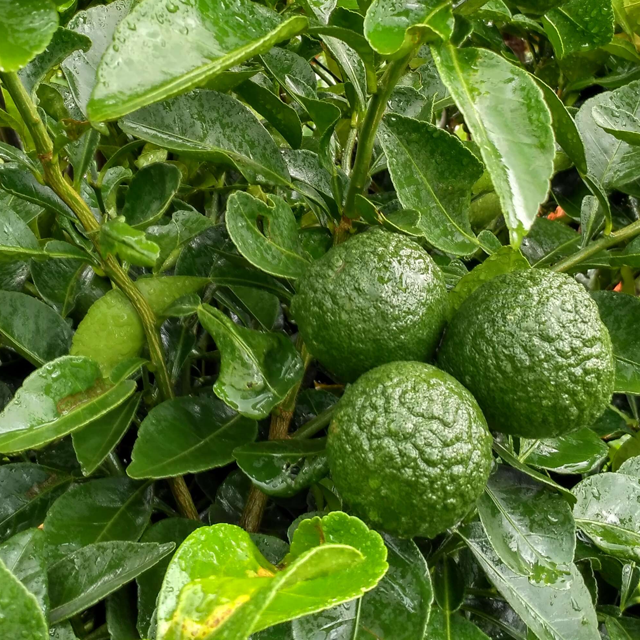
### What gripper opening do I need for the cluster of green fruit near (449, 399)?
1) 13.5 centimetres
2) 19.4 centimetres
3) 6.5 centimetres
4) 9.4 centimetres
4

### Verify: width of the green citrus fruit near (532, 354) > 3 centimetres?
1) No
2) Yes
2

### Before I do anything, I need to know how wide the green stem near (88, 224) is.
0.5 centimetres

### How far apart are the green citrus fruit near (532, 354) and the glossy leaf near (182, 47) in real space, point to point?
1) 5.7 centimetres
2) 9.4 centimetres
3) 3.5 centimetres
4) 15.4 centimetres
4

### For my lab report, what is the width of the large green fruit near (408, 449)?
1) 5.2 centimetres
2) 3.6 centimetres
1

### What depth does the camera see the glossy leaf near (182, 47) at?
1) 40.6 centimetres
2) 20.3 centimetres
1

